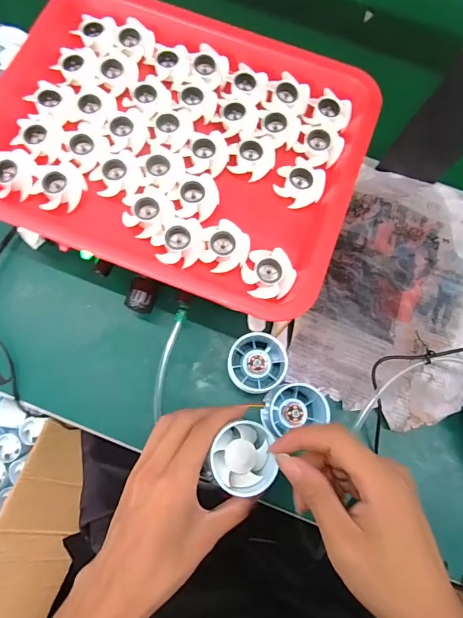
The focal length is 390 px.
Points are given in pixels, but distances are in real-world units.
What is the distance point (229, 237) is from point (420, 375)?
0.239m

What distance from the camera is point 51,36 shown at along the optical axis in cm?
38.2

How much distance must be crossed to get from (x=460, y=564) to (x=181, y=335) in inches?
13.66

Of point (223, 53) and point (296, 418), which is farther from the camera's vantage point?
point (223, 53)

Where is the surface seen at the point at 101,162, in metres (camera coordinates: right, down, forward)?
(-0.118, -0.132, 0.356)

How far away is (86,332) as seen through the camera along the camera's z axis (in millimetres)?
400

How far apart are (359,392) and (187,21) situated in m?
0.406

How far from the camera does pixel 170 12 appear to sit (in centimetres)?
39.5

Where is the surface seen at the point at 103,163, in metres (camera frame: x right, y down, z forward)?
(-0.114, -0.130, 0.352)

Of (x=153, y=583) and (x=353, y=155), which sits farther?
(x=353, y=155)

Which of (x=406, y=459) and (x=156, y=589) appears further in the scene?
(x=406, y=459)

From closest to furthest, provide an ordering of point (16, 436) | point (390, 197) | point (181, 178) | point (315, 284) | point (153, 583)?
point (153, 583) < point (315, 284) < point (181, 178) < point (390, 197) < point (16, 436)

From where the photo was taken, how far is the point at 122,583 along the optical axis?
0.832 ft

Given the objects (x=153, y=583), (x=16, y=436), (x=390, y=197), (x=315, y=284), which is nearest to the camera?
(x=153, y=583)

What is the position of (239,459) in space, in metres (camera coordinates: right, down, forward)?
(0.006, 0.111, 0.290)

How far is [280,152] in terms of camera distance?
1.230 ft

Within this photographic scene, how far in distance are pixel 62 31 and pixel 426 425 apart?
0.519 meters

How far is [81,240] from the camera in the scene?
1.091 ft

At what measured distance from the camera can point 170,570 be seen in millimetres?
258

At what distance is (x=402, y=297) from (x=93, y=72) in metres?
0.380

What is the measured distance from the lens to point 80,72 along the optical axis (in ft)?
1.239

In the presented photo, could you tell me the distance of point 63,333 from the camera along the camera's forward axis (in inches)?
15.58

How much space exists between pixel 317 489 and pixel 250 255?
7.37 inches
